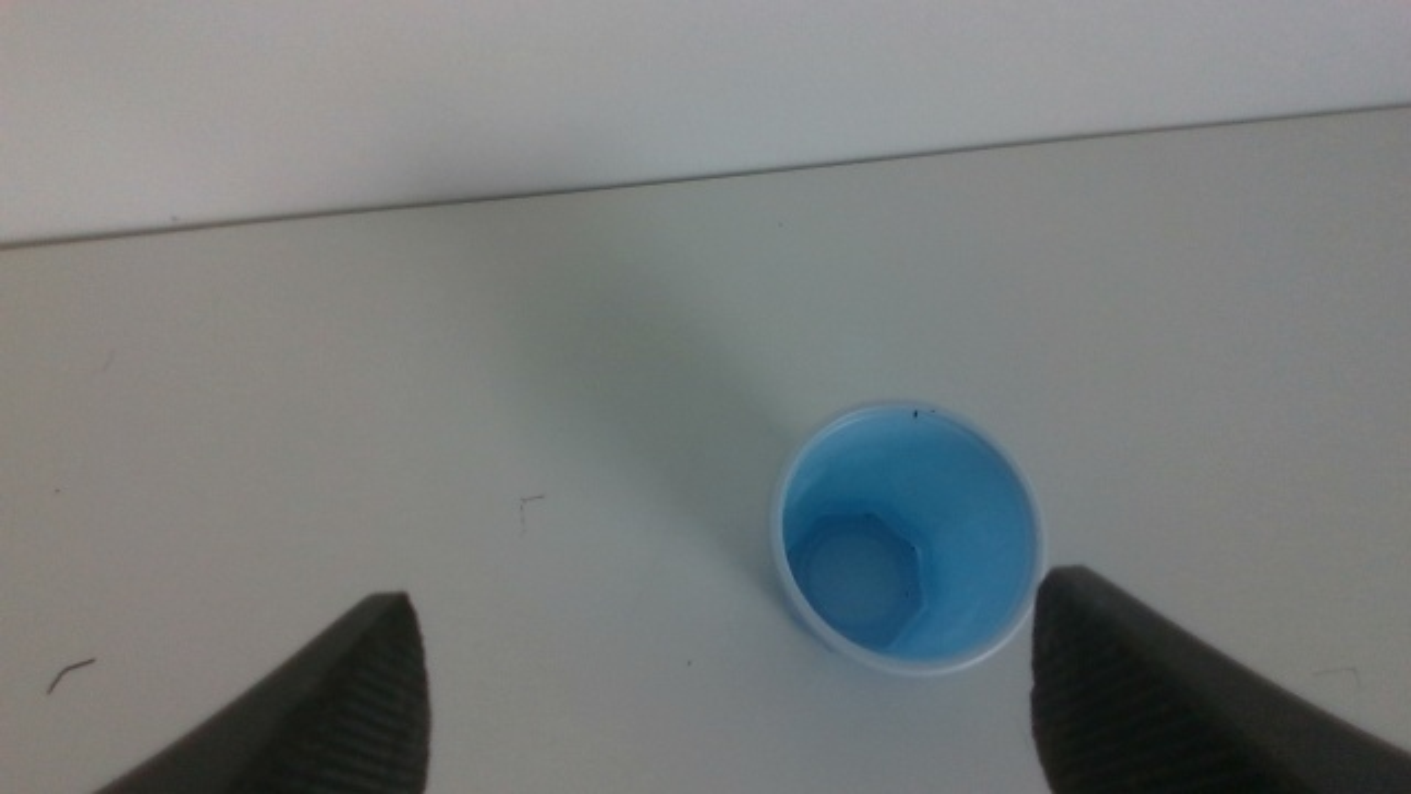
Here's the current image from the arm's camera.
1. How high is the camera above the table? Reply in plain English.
The camera is at 0.33 meters.
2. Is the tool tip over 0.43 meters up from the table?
nope
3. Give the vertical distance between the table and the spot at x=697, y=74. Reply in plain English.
Its height is 0.06 meters.
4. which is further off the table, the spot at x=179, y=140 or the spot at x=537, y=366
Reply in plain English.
The spot at x=179, y=140 is higher.
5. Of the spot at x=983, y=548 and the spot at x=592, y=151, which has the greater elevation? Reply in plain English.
The spot at x=983, y=548 is higher.
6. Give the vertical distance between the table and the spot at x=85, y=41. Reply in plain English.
It's 0.10 meters up.
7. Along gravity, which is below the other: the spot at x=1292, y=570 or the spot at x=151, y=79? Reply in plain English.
It's the spot at x=1292, y=570.
